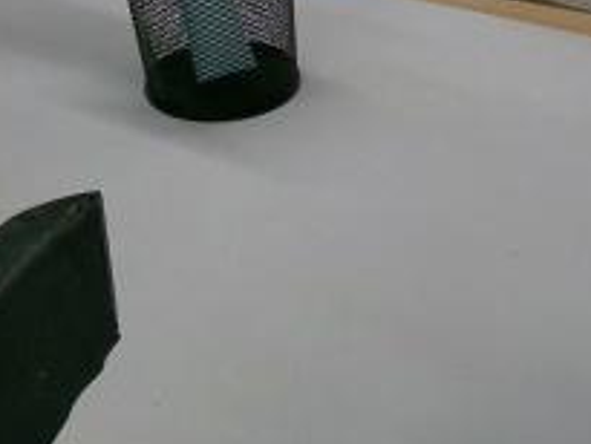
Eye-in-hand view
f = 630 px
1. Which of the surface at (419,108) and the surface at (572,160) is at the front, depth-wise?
The surface at (572,160).
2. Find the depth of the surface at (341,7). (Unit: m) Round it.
0.43 meters.
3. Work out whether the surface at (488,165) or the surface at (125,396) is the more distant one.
The surface at (488,165).
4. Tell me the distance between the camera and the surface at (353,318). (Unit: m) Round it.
0.21 meters.
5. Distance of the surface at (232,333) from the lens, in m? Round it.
0.21 meters.
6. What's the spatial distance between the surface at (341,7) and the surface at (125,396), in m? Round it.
0.32 meters.
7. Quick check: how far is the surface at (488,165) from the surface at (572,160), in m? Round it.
0.04 meters.
